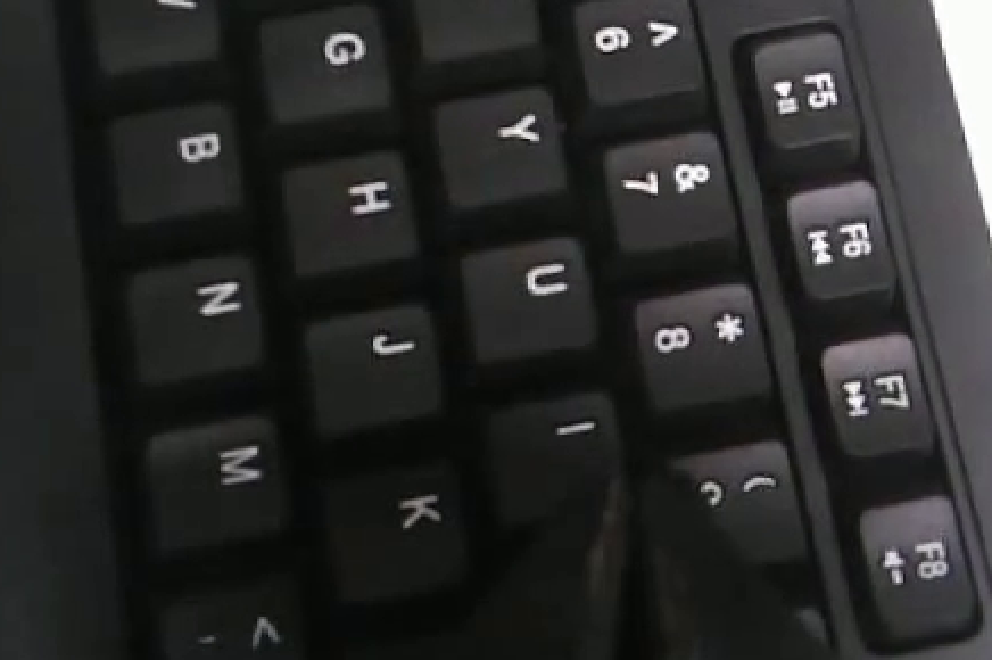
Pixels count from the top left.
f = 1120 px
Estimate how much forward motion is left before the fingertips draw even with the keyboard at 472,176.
I'd say 3.1 centimetres.
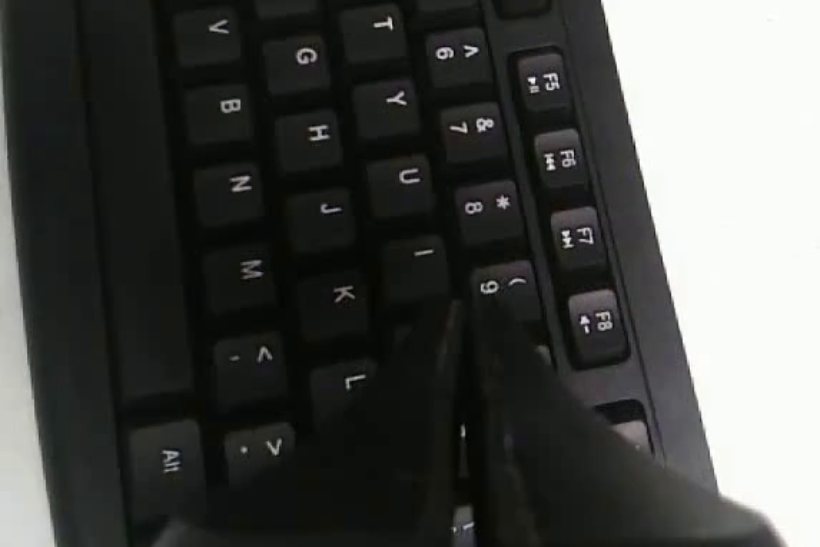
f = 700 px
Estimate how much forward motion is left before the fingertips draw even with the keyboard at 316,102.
I'd say 6.2 centimetres.
